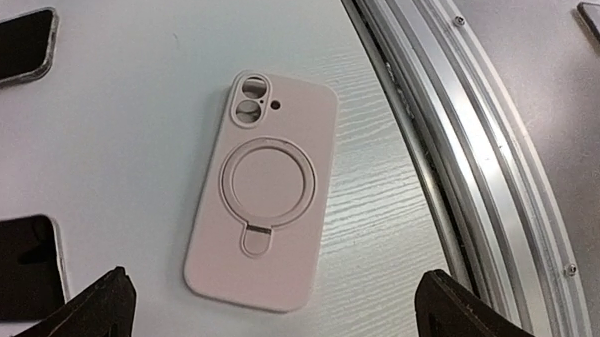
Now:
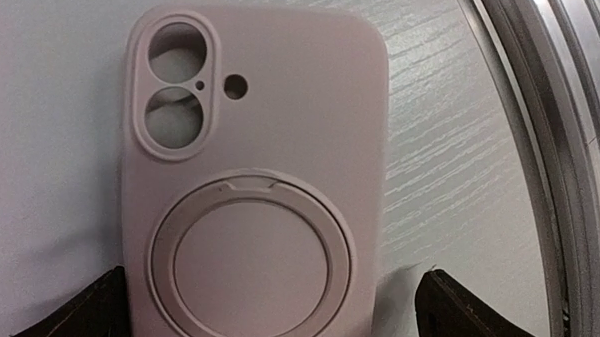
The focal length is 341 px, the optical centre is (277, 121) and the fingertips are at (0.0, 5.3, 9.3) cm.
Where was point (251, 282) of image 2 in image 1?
[268, 184]
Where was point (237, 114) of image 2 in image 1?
[274, 115]
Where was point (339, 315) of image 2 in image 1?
[306, 211]
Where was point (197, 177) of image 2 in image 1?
[254, 135]
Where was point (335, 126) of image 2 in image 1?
[313, 125]
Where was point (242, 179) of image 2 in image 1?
[272, 139]
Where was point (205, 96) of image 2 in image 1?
[263, 105]
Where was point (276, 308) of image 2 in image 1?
[277, 199]
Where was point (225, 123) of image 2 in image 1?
[269, 117]
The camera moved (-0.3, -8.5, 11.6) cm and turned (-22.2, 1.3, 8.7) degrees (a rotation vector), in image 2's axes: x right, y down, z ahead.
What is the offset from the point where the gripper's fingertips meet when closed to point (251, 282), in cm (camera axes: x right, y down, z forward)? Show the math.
In image 1: (268, 184)
Lens distortion: large, but it mostly cancels out here
Without the rotation = (268, 184) rotated by (22.2, -1.3, -8.7) degrees = (260, 52)
Parallax in y = 52 - 282 = -230 px
Pixels from centre = 52 - 121 = -69 px
Depth = (focal length × move down - pixels from centre × move ahead) / parallax = (341 × (-8.5) - (-69) × 11.6) / (-230) = (-2898.5 - (-800.4)) / (-230) = -2098.1 / (-230) = 9.1 cm
Right of the camera ≈ -0.8 cm
Down from the camera ≈ 4.7 cm
From the fingertips = (right, down, depth) - fingertips = (-0.8, 4.7, 9.1) - (0.0, 5.3, 9.3) = (-0.8, -0.6, -0.2) cm
Between the fingers? yes
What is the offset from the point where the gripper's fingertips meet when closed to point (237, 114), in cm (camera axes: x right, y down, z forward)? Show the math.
In image 1: (274, 115)
Lens distortion: small
Without the rotation = (274, 115) rotated by (22.2, -1.3, -8.7) degrees = (254, -23)
Parallax in y = -23 - 114 = -137 px
Pixels from centre = -23 - 121 = -144 px
Depth = (focal length × move down - pixels from centre × move ahead) / parallax = (341 × (-8.5) - (-144) × 11.6) / (-137) = (-2898.5 - (-1670.4)) / (-137) = -1228.1 / (-137) = 9.0 cm
Right of the camera = (x - centre x) × depth / focal length = (237 - 277) × 9.0 / 341 = -1.1 cm
Down from the camera = (y - centre y) × depth / focal length = (114 - 121) × 9.0 / 341 = -0.2 cm
From the fingertips = (right, down, depth) - fingertips = (-1.1, -0.2, 9.0) - (0.0, 5.3, 9.3) = (-1.1, -5.5, -0.3) cm
Between the fingers? no
